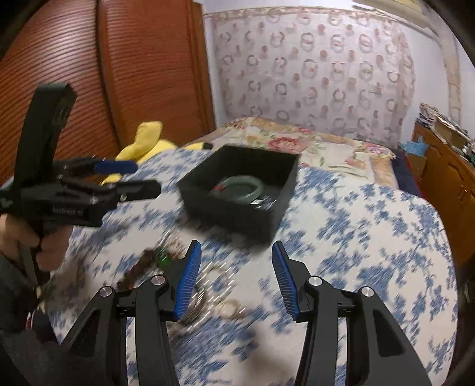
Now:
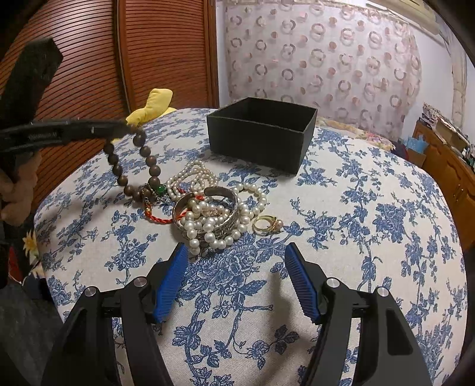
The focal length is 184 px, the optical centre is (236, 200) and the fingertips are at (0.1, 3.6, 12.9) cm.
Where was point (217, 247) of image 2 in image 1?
[185, 332]
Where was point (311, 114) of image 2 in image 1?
[291, 163]
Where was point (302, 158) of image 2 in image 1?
[278, 223]
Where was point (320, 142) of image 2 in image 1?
[304, 190]
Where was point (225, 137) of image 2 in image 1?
[197, 206]
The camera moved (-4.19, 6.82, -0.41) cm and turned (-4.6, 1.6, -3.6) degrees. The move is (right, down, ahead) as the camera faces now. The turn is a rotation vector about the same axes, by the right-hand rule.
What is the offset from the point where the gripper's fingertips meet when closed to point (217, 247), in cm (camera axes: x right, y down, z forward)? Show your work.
In image 1: (185, 332)
Lens distortion: too large to triangulate
Depth by eye ≈ 13.6 cm
Right of the camera ≈ -1.5 cm
Down from the camera ≈ 3.6 cm
Offset = (right, down, depth) - fingertips = (-1.5, 3.6, 13.6) - (0.1, 3.6, 12.9) = (-1.6, 0.0, 0.7) cm
Would closing now pinch that exact spot? maybe
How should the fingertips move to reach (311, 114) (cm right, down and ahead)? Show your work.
In image 1: (291, 163)
Lens distortion: too large to triangulate
Depth by eye ≈ 25.6 cm
Right of the camera ≈ 12.2 cm
Down from the camera ≈ -14.0 cm
Offset = (right, down, depth) - fingertips = (12.2, -14.0, 25.6) - (0.1, 3.6, 12.9) = (12.1, -17.6, 12.7) cm
Would closing now pinch that exact spot? no
